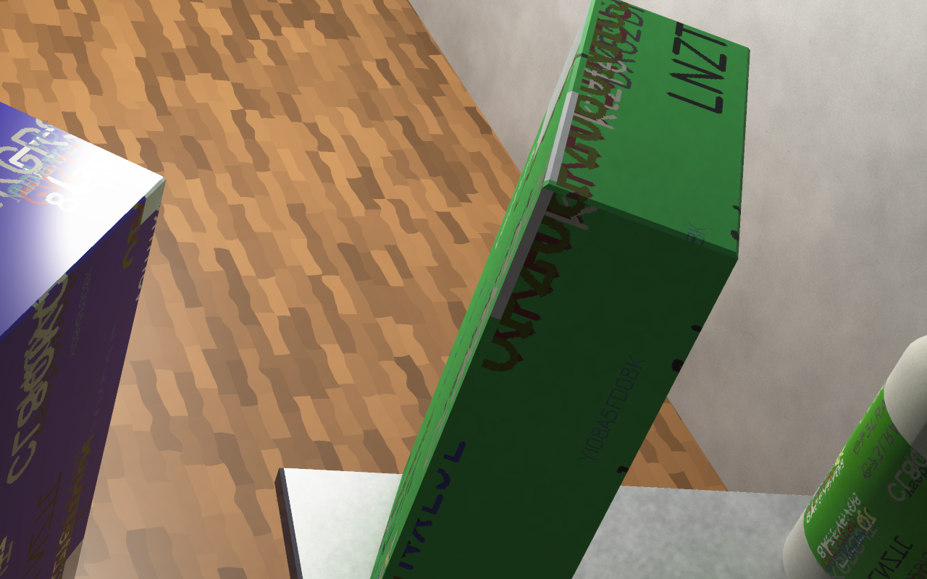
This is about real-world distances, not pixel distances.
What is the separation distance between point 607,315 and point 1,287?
0.586ft

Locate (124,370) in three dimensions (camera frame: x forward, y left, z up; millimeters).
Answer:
(684, 148, -35)

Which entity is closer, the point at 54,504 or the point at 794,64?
the point at 54,504

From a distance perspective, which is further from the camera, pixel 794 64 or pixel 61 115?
pixel 61 115

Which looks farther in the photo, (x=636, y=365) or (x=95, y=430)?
(x=95, y=430)

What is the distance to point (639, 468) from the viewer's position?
0.737m

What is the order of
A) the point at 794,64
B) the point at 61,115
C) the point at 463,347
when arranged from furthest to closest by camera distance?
1. the point at 61,115
2. the point at 794,64
3. the point at 463,347

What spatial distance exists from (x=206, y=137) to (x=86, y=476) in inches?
13.88

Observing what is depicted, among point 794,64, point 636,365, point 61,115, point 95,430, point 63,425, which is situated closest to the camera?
point 636,365

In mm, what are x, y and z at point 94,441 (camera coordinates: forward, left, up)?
(509, 120, -50)

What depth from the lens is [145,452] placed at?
0.650 m

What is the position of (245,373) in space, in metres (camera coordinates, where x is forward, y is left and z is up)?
(0.706, 0.099, -0.038)

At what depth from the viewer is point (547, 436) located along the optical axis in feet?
1.038

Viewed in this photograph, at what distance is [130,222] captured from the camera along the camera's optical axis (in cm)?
44.4

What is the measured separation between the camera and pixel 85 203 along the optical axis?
1.431ft

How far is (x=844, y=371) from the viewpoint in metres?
0.671

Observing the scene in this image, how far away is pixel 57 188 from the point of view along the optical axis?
1.436ft

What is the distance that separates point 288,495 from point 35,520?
10.4 centimetres

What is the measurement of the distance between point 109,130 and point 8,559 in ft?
1.261

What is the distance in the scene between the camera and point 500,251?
34.8 centimetres

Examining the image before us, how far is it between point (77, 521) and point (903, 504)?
0.276 meters

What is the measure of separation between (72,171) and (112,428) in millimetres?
232

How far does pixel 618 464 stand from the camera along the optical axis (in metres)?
0.317
